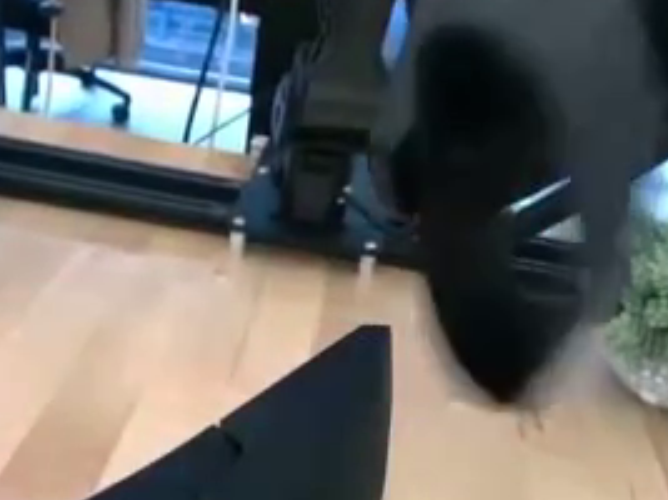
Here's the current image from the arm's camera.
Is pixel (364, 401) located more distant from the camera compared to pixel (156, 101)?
no
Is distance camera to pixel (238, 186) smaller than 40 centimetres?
no
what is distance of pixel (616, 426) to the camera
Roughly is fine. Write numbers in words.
fifty-four centimetres
